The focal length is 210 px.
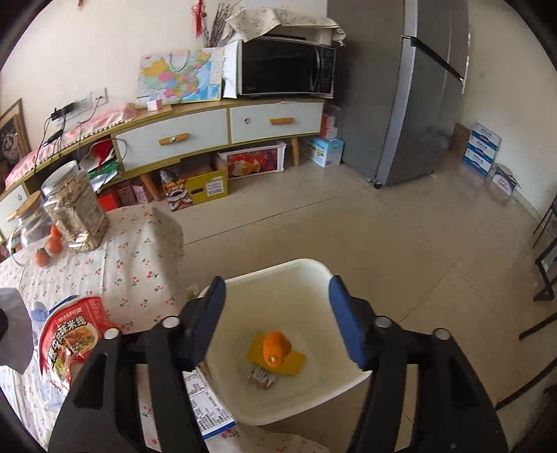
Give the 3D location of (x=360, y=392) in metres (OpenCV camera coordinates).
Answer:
(0.205, 0.413, 0.392)

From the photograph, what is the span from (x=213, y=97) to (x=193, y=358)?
1026 millimetres

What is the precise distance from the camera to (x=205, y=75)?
29.92 inches

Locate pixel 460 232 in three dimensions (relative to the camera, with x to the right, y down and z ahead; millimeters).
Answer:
(951, 29, 828)

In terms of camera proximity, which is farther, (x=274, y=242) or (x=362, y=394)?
(x=274, y=242)

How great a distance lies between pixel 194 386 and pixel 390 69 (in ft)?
3.848

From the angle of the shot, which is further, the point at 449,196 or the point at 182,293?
the point at 449,196

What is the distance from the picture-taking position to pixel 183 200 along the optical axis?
852mm

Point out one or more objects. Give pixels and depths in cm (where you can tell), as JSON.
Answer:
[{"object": "blue-and-white carton", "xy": [209, 411]}, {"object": "red noodle cup", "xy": [74, 336]}, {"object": "sideboard", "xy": [209, 128], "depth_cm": 78.8}, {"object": "yellow wrapper", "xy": [296, 360], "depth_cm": 42.8}, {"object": "small packet", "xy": [260, 377], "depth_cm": 40.1}, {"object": "cream bin", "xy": [306, 268], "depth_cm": 36.5}]

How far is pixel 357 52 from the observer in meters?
0.770

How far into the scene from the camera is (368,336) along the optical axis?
6.7 cm

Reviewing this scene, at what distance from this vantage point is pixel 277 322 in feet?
1.543

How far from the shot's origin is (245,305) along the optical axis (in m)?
0.374

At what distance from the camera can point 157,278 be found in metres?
0.268

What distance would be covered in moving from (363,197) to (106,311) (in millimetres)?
1056

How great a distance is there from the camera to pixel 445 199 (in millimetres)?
1052

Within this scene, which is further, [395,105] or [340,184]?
[340,184]

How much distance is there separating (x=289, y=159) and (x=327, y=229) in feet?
1.729
